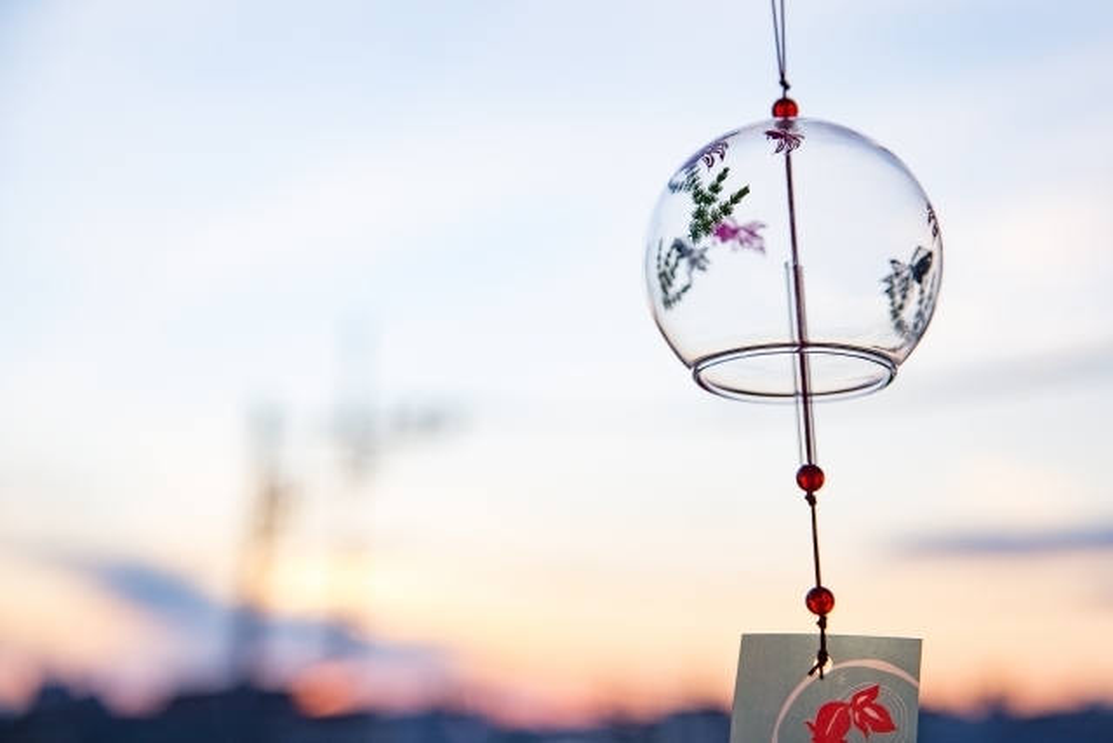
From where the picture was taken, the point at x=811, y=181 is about 0.548m away.
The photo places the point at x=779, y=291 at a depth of 0.548m.
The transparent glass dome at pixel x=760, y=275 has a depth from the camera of 0.549m.
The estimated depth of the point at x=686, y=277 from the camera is 0.569m.
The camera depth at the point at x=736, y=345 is 0.562m.
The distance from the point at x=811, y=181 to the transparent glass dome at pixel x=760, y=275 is 0.028m.
